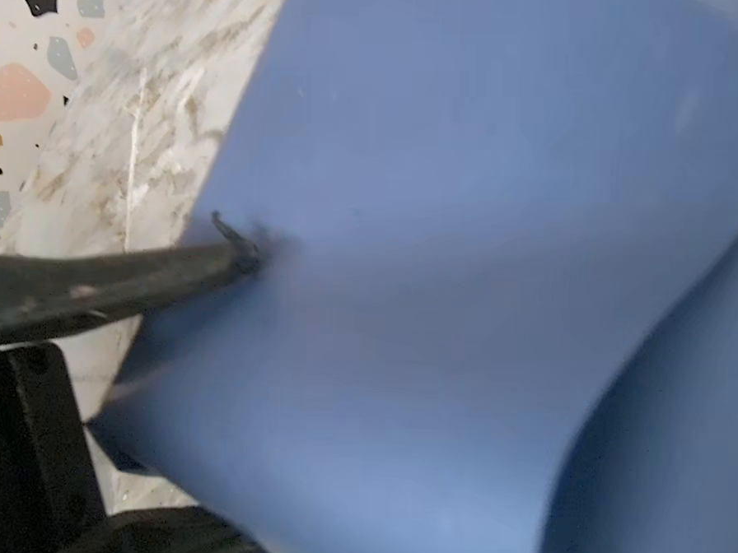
closer to camera: point <104, 21> or point <484, 181>? Return JSON.

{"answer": "point <484, 181>"}

So which is further, point <372, 68> or point <283, 6>? Return JSON.

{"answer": "point <283, 6>"}

how much behind point <285, 188> is point <153, 202>
Measure in inches. Return JSON.

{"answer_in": 8.5}

I'd like the distance from the camera to point <720, 121>. Measure in inches. Return JSON.

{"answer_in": 2.7}

how far is point <484, 181> from point <285, 188> in real life
Measure in inches. Return JSON.

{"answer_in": 2.0}

